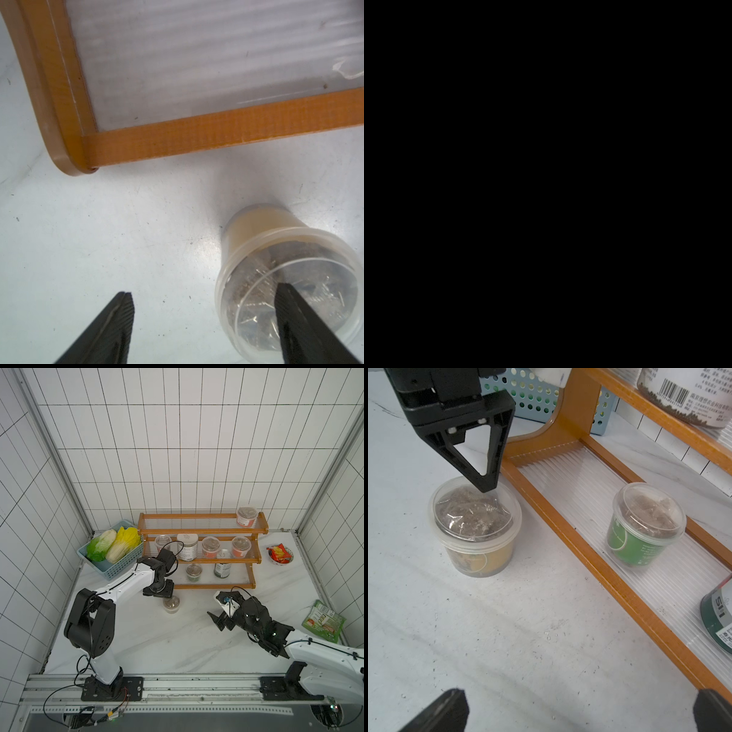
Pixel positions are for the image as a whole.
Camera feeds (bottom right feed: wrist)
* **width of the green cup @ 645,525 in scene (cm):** 8.6
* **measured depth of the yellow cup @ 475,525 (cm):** 21.2
